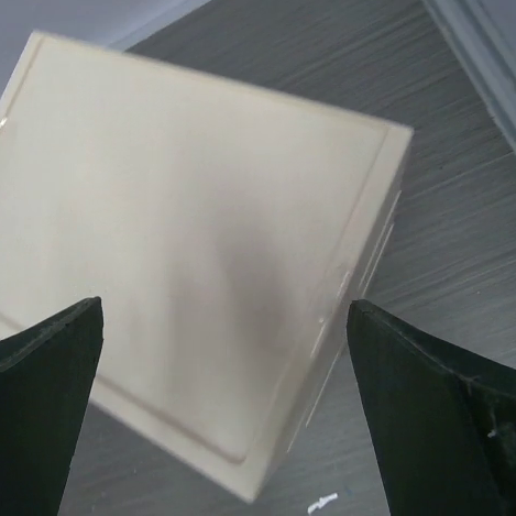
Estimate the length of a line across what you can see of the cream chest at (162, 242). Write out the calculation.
Physical span ≈ 16.9 cm
Edges: (90, 399), (237, 83)
Span in the image = √((237 − 90)² + (399 − 83)²) = 349 px
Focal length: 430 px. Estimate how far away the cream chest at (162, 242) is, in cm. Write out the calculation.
Depth = focal length × physical span ÷ span in the image = 430 × 16.9 ÷ 349 = 20.8 cm
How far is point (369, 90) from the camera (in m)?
0.44
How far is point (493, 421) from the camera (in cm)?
6.7
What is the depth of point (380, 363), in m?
0.12
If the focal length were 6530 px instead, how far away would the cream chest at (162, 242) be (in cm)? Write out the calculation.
Depth = focal length × physical span ÷ span in the image = 6530 × 16.9 ÷ 349 = 316.2 cm
